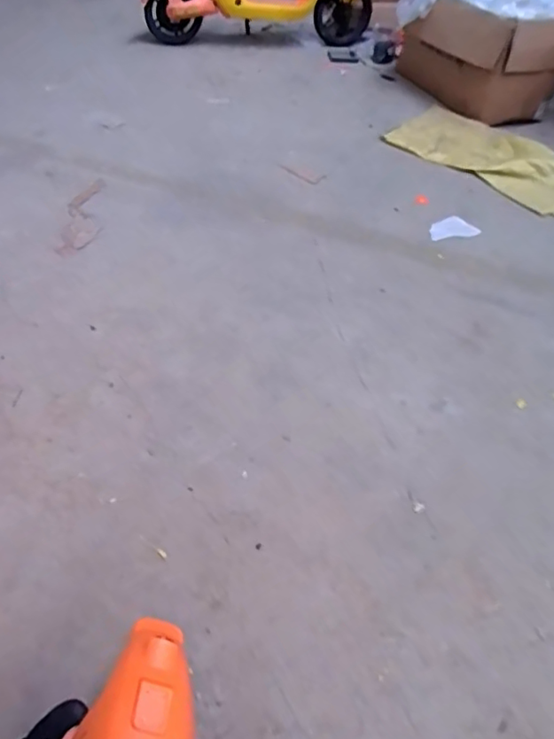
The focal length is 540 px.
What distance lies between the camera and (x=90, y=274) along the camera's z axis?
189.7 cm

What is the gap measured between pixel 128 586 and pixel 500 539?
96.6 centimetres

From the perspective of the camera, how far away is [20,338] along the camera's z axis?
1.735 meters

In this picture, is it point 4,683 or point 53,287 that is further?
point 53,287

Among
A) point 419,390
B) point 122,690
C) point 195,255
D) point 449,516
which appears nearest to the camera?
point 122,690

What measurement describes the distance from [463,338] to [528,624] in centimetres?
89.2

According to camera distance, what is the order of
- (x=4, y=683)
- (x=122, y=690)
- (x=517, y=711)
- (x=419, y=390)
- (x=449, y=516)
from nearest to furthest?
(x=122, y=690), (x=4, y=683), (x=517, y=711), (x=449, y=516), (x=419, y=390)

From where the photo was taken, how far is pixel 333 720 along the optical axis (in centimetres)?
121.7

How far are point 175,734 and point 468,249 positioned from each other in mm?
2009

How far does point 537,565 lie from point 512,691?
12.58 inches

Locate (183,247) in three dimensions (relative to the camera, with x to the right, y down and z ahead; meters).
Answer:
(-0.383, -0.493, 2.109)

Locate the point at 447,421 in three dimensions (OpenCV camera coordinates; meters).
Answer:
(0.502, 0.150, 1.735)

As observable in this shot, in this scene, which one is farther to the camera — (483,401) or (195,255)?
(195,255)

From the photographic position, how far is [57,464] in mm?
1485

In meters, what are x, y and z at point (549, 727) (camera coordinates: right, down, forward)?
(0.567, 0.757, 1.286)

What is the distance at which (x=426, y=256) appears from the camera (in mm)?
2202

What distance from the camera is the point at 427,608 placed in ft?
4.583

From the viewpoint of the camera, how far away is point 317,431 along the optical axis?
163.8 cm

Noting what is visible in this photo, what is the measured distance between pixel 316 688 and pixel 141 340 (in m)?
1.083

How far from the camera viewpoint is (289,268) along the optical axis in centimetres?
206.7

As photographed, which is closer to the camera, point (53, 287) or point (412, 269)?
point (53, 287)

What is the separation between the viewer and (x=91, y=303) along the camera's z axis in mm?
1828

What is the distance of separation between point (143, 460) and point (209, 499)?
0.227 meters
